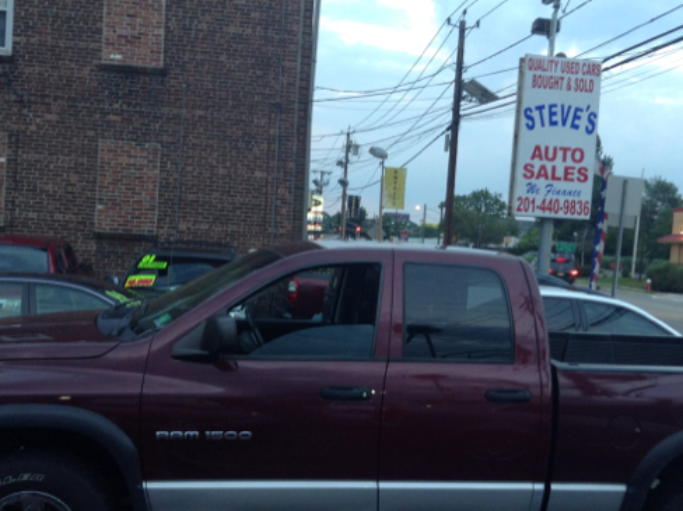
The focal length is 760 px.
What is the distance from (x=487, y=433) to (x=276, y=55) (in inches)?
502

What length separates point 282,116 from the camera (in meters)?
15.4

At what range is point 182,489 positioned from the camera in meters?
3.61

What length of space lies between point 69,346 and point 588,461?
2631 mm

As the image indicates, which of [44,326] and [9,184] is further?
[9,184]

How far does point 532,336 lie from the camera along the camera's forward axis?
153 inches

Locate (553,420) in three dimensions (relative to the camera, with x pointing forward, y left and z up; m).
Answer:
(3.79, -1.07, -0.83)

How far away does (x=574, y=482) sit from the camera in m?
3.81

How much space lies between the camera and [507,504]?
12.4ft

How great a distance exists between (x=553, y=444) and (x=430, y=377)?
0.72 metres

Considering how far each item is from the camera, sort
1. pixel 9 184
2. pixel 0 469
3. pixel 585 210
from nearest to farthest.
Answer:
1. pixel 0 469
2. pixel 585 210
3. pixel 9 184

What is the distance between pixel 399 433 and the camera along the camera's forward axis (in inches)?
145

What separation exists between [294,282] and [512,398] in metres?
1.40

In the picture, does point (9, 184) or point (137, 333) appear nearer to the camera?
point (137, 333)

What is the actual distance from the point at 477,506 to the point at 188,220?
1226 centimetres

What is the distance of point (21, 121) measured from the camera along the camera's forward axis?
14.9 metres

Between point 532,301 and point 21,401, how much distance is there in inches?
100

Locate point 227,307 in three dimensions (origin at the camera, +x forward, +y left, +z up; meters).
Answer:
(3.79, 0.56, -0.26)

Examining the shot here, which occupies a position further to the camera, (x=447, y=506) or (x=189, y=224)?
(x=189, y=224)

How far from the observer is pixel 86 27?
1493cm

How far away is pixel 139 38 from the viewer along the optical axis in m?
15.0

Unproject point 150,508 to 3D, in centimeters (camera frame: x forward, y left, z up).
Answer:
(362, 91, -120)

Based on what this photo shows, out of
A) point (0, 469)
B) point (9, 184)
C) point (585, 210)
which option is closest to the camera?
point (0, 469)
